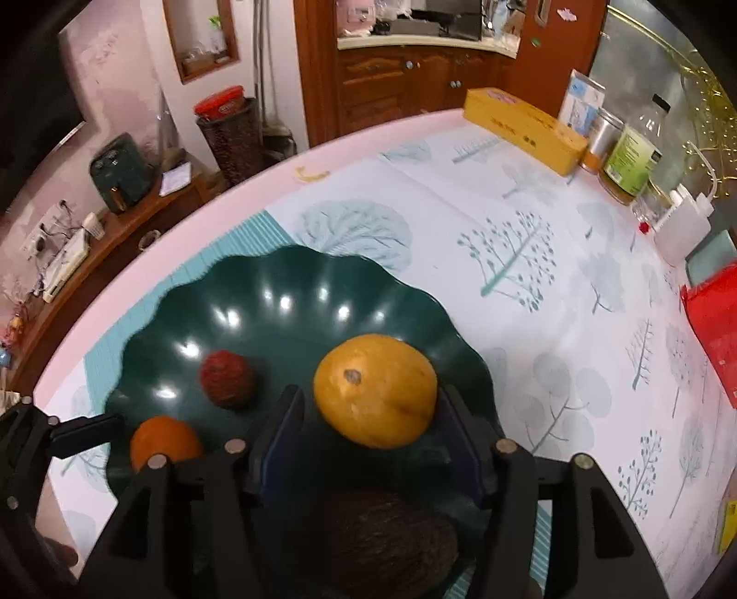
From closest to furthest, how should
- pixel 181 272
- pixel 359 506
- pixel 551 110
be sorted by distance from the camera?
pixel 359 506 → pixel 181 272 → pixel 551 110

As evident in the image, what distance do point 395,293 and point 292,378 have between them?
76 mm

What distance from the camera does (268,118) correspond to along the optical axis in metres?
0.990

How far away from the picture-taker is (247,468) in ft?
0.230

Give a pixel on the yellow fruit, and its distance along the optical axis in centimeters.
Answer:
(375, 390), 10.1 centimeters

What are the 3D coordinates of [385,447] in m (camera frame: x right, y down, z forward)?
(0.006, 0.052, 0.104)

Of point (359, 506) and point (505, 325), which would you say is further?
point (505, 325)

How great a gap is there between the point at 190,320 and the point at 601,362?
11.80 inches

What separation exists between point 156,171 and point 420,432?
1.395 m

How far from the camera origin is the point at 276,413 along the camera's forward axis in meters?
0.095

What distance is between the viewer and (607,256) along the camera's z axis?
0.215 m

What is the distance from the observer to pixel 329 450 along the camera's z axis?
0.136 metres

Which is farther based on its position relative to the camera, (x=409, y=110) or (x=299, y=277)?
(x=409, y=110)

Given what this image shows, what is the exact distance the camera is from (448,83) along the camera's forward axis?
3.704 feet

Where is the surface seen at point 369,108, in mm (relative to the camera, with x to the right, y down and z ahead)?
(-2, -926, 1002)

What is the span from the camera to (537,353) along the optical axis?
0.551ft

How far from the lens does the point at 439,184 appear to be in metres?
0.241

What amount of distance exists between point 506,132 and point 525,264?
24.2 centimetres
